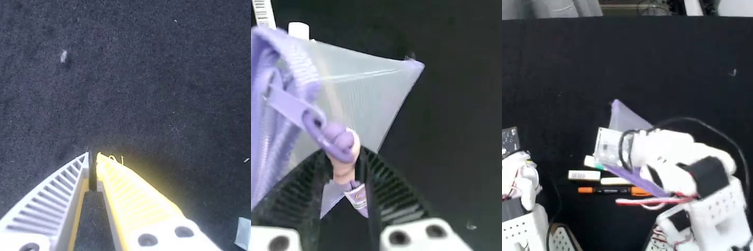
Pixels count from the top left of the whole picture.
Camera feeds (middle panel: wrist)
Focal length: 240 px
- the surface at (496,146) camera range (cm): 37.4
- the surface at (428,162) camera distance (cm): 32.3
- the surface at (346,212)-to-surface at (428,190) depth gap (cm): 4.8
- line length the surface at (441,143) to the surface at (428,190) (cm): 6.8
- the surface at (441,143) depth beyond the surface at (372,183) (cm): 22.4
